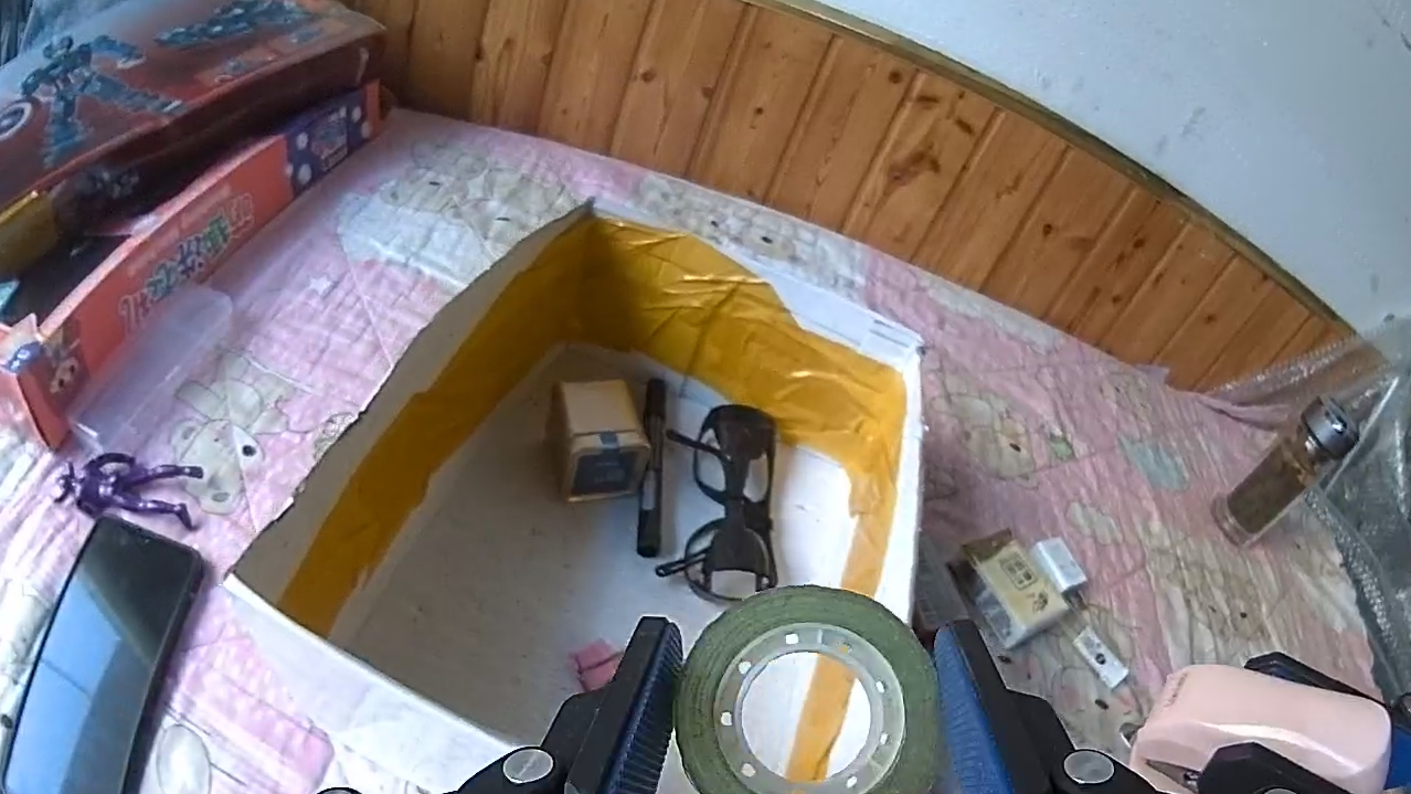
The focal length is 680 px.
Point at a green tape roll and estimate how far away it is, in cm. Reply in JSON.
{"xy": [778, 623], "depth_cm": 11.9}
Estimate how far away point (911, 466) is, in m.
0.317
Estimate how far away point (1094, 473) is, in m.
0.599
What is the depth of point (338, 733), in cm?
22.3
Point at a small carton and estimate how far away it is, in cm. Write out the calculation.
Position in the image: (594, 423)
Edge pixels: (588, 381), (608, 496)
Size in pixels = √((608 - 588)² + (496 - 381)²) = 117 px
True size ≈ 6.5 cm
Depth = focal length · true size / size in pixels = 680 · 6.5 / 117 = 37.8 cm
